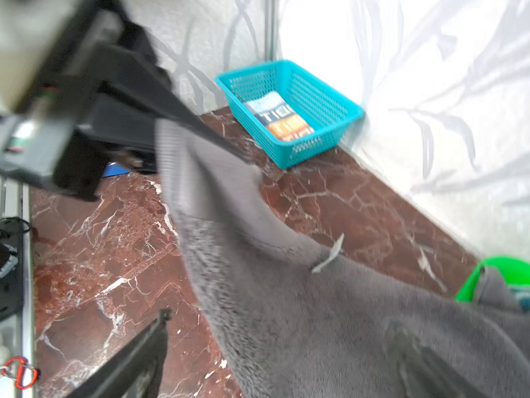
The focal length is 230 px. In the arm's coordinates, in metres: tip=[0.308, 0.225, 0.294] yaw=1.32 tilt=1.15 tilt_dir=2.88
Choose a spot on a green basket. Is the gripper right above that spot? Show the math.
Green basket: at (520, 273)
Going straight down, the gripper lands at: (269, 376)
Offset right in the picture ≈ 0.367 m
Offset up in the picture ≈ 0.105 m
Picture right, in the arm's axes = (cos(yaw), sin(yaw)) = (cos(1.32), sin(1.32)) = (0.248, 0.969)
Picture up, in the arm's axes = (-sin(yaw), cos(yaw)) = (-0.969, 0.248)
Move = offset right · picture right + offset up · picture up = 0.367 · (0.248, 0.969) + 0.105 · (-0.969, 0.248) = (-0.011, 0.382) m
New position = tip + move = (0.308, 0.225) + (-0.011, 0.382) = (0.297, 0.607) m
Length of the move = √((-0.011)² + 0.382²) = 0.382 m
Lined up (within 0.02 m)? 0.382 ≥ 0.02, so no
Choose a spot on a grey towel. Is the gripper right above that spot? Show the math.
Grey towel: at (509, 355)
Going straight down, the gripper lands at: (269, 376)
Offset right in the picture ≈ 0.251 m
Offset up in the picture ≈ 0.008 m
Picture right, in the arm's axes = (cos(yaw), sin(yaw)) = (cos(1.32), sin(1.32)) = (0.248, 0.969)
Picture up, in the arm's axes = (-sin(yaw), cos(yaw)) = (-0.969, 0.248)
Move = offset right · picture right + offset up · picture up = 0.251 · (0.248, 0.969) + 0.008 · (-0.969, 0.248) = (0.054, 0.245) m
New position = tip + move = (0.308, 0.225) + (0.054, 0.245) = (0.362, 0.470) m
Length of the move = √(0.054² + 0.245²) = 0.251 m
Lined up (within 0.02 m)? 0.251 ≥ 0.02, so no
